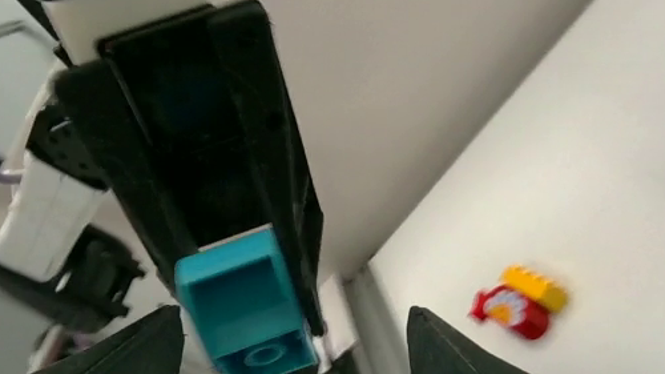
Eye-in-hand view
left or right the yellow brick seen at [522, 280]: right
